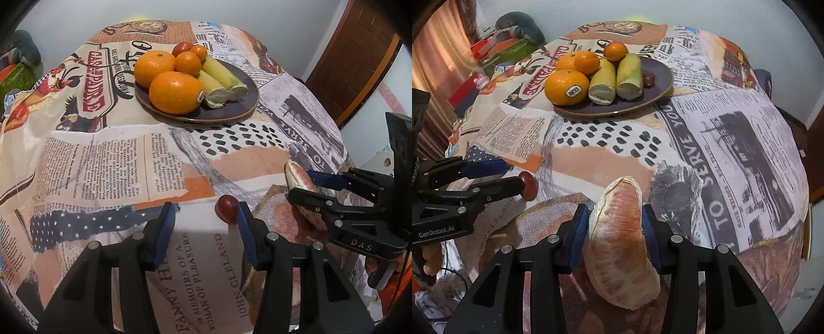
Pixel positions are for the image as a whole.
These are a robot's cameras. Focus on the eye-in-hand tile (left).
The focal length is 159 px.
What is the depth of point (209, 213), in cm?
13.3
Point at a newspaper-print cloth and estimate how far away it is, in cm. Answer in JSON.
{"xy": [102, 153], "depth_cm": 14.3}
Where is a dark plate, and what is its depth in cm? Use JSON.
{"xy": [241, 108], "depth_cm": 20.5}
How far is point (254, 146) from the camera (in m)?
0.185
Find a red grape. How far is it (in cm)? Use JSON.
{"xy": [226, 209], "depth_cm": 12.2}
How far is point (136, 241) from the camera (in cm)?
6.9
